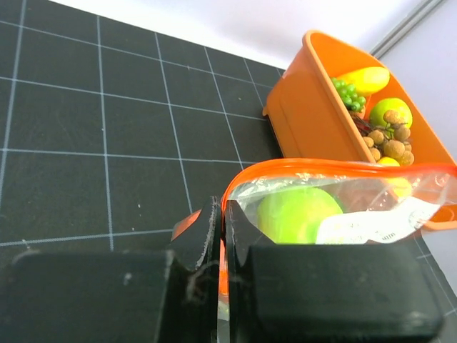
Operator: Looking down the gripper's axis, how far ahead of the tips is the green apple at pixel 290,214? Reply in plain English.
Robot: That'd be 0.016 m.
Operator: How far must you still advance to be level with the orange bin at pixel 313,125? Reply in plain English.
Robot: I'd say 0.255 m.
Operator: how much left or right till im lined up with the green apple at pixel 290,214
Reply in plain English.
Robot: Looks like 0.044 m right.
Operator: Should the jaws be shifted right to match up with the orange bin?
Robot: yes
